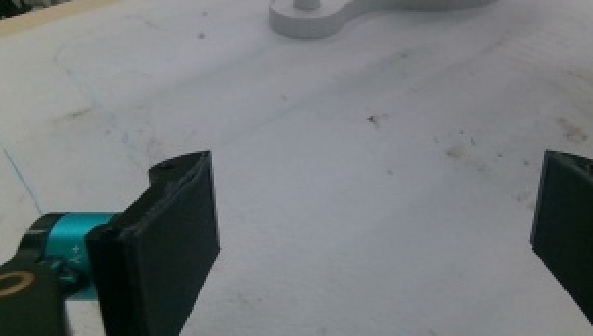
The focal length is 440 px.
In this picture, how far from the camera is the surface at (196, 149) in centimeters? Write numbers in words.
Twenty-five centimetres.
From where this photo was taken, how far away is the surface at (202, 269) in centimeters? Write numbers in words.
Nine centimetres.
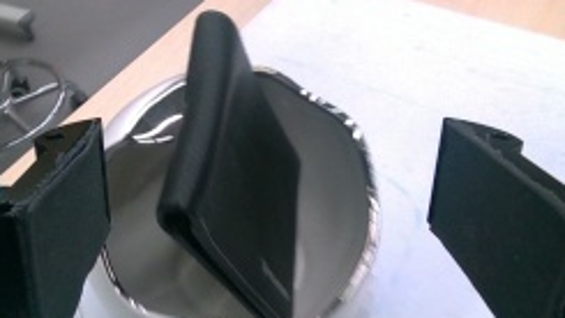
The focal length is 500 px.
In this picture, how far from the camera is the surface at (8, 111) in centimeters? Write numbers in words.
One hundred nine centimetres.
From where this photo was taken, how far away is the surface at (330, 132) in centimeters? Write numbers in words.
Twenty-four centimetres.
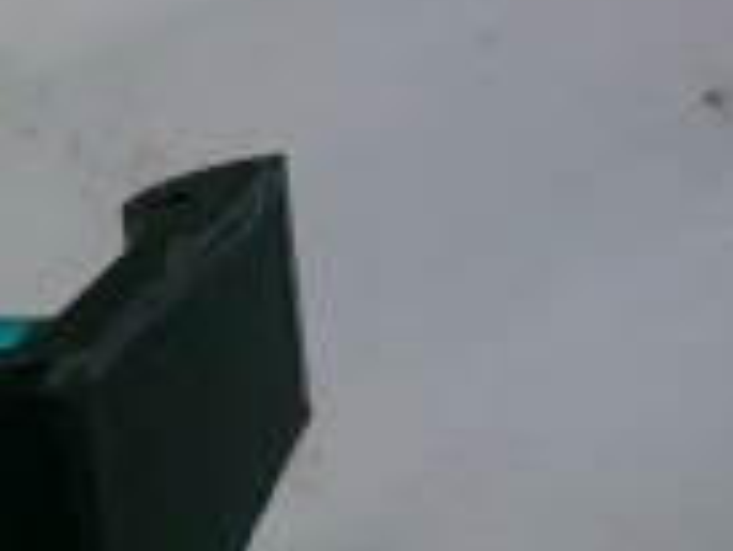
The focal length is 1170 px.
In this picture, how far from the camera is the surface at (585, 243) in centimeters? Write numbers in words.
Twenty-three centimetres.
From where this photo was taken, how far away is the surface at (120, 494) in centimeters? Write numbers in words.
Eight centimetres.
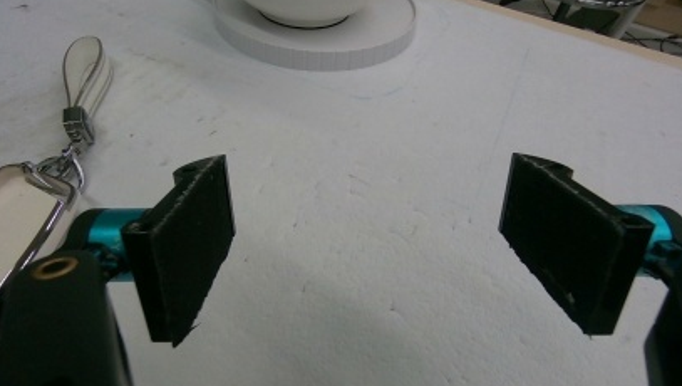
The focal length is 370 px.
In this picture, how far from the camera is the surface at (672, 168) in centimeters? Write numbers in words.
Twenty-two centimetres.
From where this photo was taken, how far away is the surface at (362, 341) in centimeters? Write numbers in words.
Fourteen centimetres.
